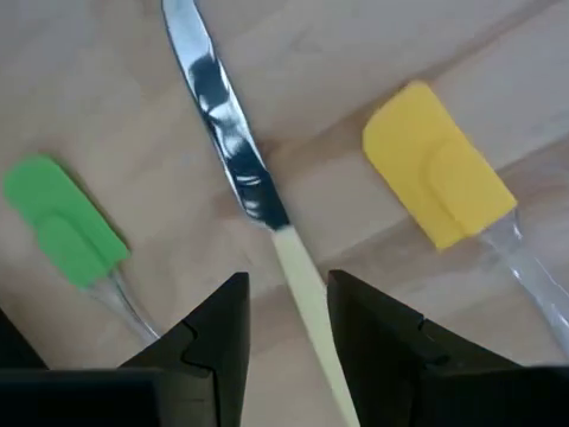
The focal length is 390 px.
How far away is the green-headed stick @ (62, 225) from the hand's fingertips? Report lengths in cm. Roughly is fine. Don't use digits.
Twelve centimetres
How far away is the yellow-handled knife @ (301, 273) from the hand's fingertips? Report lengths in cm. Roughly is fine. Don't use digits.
Six centimetres
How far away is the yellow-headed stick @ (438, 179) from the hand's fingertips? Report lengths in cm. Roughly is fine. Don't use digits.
Eight centimetres
